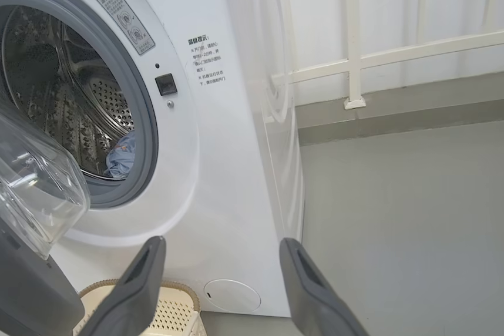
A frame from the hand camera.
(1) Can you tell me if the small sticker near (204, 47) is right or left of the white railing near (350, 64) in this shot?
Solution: Left.
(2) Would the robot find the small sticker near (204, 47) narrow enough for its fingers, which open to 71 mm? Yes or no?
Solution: Yes.
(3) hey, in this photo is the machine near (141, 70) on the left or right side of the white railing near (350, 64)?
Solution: Left.
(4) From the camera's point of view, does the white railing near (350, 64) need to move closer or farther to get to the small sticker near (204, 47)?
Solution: Closer.
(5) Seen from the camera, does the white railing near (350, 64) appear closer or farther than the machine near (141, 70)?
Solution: Farther.
